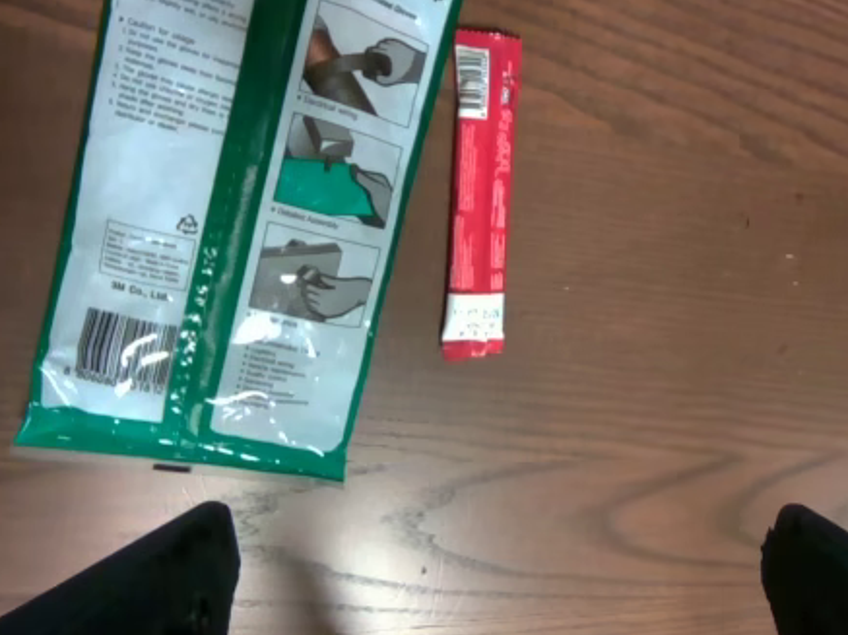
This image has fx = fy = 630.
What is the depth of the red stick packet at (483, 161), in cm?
30.1
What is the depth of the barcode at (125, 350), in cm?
28.2
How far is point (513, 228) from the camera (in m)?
0.320
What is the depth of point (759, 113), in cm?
35.0
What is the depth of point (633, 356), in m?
0.358
